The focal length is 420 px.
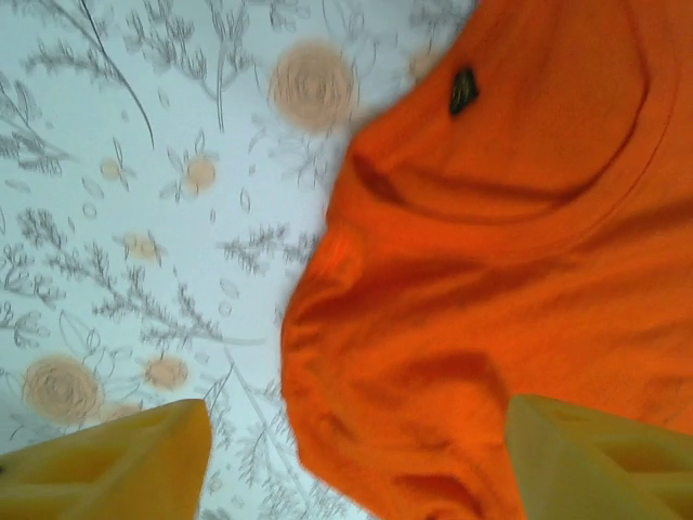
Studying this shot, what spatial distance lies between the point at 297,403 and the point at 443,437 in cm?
7.7

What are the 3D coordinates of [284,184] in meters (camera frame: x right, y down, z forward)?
(-0.032, -0.037, 0.204)

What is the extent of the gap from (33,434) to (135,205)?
141 mm

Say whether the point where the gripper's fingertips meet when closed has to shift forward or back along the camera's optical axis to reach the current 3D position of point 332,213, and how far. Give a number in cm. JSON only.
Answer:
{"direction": "forward", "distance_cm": 10.6}

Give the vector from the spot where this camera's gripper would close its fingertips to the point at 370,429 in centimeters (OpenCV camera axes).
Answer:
(0.9, 5.0, 11.8)

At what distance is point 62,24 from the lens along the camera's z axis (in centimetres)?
18.4

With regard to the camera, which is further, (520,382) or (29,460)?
(520,382)

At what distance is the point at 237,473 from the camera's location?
0.782 feet

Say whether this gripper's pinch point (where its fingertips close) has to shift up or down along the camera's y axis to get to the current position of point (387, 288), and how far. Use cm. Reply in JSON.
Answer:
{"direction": "up", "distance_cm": 2.1}

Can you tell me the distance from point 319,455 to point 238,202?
0.466ft

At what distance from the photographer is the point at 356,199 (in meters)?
0.196

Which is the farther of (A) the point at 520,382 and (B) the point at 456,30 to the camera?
(A) the point at 520,382

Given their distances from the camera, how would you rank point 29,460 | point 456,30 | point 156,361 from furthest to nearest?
point 156,361, point 456,30, point 29,460

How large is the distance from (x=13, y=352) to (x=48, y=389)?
0.084 ft

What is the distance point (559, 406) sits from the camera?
8.2 cm

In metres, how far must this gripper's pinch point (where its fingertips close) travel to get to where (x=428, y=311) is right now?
0.120

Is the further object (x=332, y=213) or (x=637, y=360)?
(x=637, y=360)

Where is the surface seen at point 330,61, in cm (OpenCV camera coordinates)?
(-0.9, -9.2, 19.3)

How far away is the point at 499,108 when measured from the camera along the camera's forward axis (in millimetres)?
200

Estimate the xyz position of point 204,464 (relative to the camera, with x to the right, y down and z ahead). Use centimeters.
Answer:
(-3.2, 4.4, 9.1)

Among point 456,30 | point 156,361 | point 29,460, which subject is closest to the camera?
point 29,460

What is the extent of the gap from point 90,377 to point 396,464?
16.8 centimetres

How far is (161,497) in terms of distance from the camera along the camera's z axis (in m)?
0.072

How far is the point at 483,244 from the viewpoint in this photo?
0.210 meters

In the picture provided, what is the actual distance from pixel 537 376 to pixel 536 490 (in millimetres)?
161

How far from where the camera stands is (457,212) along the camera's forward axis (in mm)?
206

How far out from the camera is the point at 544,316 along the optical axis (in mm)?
218
